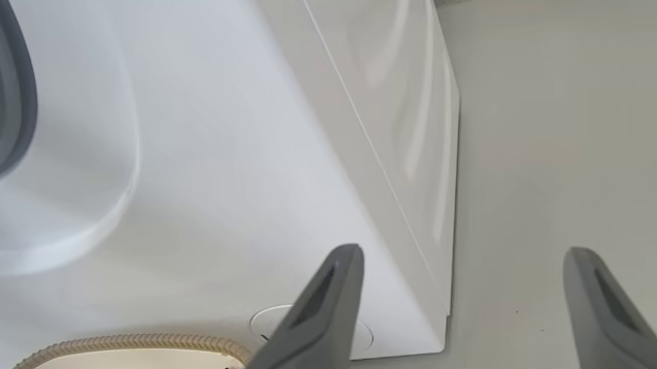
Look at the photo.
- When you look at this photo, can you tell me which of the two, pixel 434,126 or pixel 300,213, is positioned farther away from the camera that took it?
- Pixel 434,126
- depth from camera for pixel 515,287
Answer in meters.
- About 0.495 metres
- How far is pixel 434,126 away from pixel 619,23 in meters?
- About 0.424 metres
